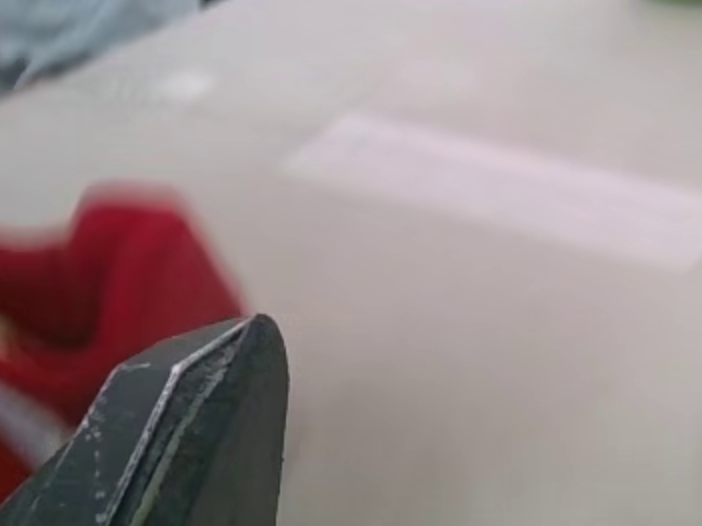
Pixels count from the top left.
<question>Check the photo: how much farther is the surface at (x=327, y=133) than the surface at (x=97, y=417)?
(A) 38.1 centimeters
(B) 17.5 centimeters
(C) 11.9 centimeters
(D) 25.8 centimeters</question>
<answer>(D)</answer>
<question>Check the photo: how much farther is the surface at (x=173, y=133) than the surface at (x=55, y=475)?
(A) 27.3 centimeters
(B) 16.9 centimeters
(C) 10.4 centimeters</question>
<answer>(A)</answer>
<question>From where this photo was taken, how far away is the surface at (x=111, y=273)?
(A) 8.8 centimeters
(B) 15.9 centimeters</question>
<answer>(B)</answer>
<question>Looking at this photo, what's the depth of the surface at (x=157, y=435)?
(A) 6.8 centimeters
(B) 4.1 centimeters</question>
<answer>(A)</answer>
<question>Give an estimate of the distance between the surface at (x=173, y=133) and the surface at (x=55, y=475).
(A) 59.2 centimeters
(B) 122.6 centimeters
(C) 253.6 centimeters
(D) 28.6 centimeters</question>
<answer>(D)</answer>
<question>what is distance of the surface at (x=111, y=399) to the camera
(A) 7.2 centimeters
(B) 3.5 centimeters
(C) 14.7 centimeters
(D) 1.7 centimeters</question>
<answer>(A)</answer>
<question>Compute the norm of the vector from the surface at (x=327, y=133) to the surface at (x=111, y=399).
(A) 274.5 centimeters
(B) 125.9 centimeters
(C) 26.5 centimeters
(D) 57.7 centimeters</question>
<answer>(C)</answer>
